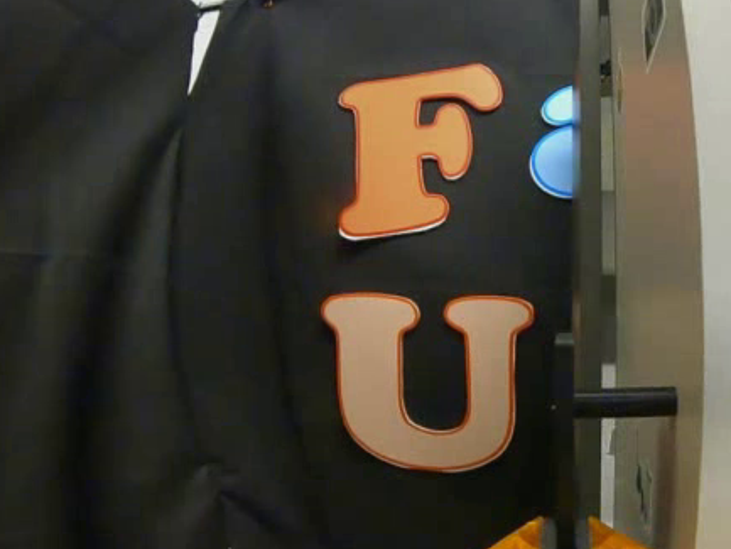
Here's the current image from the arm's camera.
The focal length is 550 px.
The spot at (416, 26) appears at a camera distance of 386 millimeters.
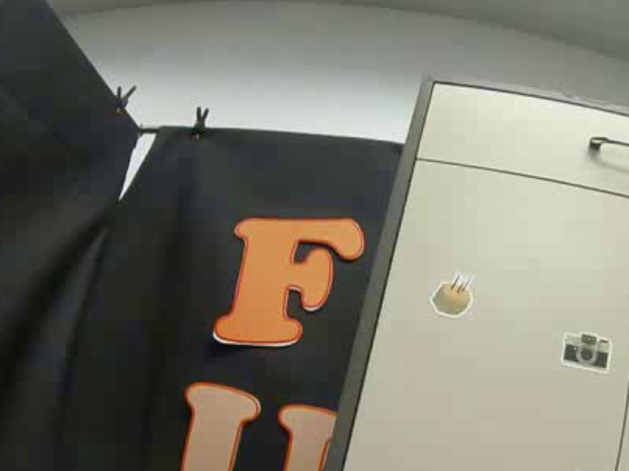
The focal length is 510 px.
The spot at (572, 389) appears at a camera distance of 396 millimeters.
